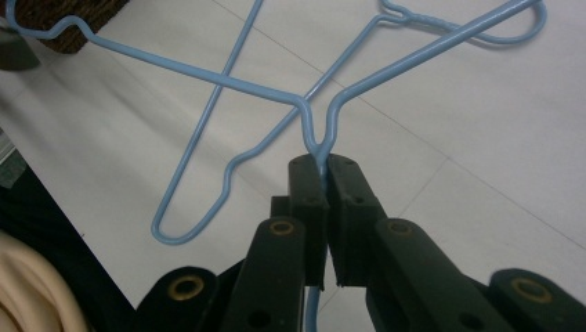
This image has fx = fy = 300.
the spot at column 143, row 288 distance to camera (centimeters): 19
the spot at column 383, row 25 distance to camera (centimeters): 21
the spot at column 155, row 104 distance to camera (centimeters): 23
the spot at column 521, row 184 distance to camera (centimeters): 17
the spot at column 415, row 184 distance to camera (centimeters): 18
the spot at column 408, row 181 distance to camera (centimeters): 18
